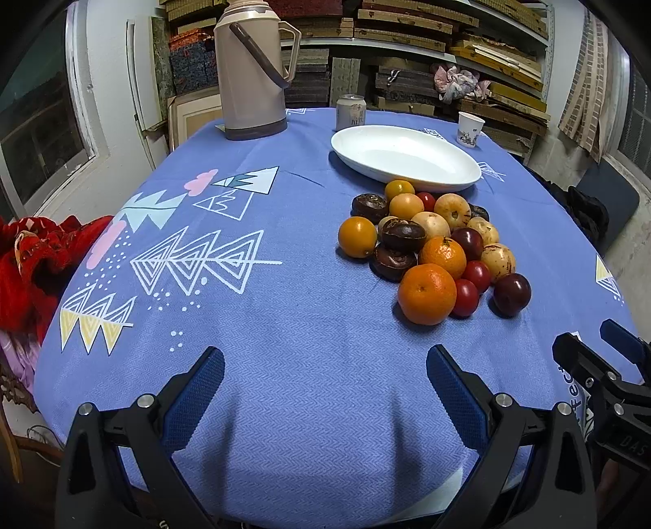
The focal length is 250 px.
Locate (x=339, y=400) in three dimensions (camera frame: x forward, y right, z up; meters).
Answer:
(0.155, 0.008, -0.083)

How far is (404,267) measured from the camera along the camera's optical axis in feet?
0.697

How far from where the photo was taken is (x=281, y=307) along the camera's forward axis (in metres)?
0.205

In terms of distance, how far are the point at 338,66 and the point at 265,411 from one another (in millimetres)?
1591

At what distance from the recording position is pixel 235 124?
468mm

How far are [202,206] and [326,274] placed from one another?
8.43 inches

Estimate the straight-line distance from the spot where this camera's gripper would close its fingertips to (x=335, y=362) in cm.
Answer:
5.2

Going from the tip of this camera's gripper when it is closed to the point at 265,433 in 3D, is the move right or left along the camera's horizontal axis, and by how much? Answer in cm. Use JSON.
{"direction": "left", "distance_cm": 4.0}

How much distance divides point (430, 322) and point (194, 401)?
0.164 meters

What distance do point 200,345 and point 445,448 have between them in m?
0.199

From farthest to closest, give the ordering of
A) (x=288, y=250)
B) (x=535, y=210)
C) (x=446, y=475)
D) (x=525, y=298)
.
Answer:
(x=535, y=210) → (x=288, y=250) → (x=525, y=298) → (x=446, y=475)

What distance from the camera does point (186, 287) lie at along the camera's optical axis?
217mm

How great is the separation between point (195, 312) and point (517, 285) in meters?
0.291

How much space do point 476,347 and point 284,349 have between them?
157 millimetres

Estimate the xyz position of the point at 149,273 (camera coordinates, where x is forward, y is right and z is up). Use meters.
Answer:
(0.228, -0.197, 0.004)

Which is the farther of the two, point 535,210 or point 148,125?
point 148,125

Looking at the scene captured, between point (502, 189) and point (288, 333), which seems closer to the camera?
point (288, 333)

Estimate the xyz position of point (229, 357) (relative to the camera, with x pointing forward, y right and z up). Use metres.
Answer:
(0.174, -0.074, -0.061)

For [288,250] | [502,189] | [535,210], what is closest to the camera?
[288,250]

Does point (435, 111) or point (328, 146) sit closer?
point (328, 146)

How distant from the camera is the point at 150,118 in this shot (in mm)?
1018

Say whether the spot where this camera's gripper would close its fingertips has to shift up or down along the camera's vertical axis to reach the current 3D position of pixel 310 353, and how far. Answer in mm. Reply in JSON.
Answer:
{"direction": "down", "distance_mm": 22}

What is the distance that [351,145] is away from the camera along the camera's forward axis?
0.407 m

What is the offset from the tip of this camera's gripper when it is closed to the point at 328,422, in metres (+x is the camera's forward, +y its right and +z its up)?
(0.014, 0.001, -0.060)

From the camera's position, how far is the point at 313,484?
0.115 metres

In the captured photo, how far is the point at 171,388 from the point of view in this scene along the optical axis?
2.86 inches

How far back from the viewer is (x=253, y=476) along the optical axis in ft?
0.383
